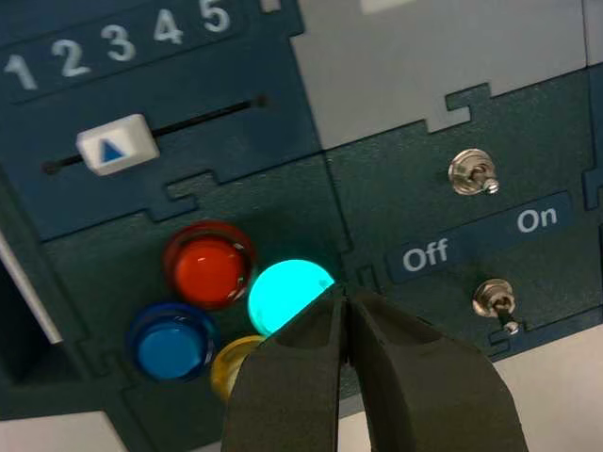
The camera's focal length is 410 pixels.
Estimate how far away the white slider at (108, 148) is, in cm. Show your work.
Real span ≈ 2.0 cm
Edges: (82, 157), (151, 134)
Apparent span = sqrt((151 - 82)^2 + (157 - 134)^2) = 73 px
Depth = focal length * real span / apparent span = 410 * 2.0 / 73 = 11.2 cm
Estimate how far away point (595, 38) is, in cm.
14.1
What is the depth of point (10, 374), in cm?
14.6
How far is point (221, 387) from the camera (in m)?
0.15
